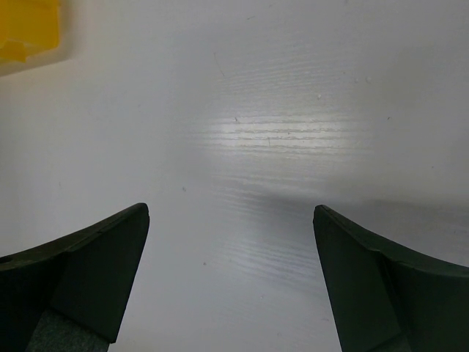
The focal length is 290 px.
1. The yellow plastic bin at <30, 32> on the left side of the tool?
yes
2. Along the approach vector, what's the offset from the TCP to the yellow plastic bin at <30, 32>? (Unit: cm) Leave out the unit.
19.7
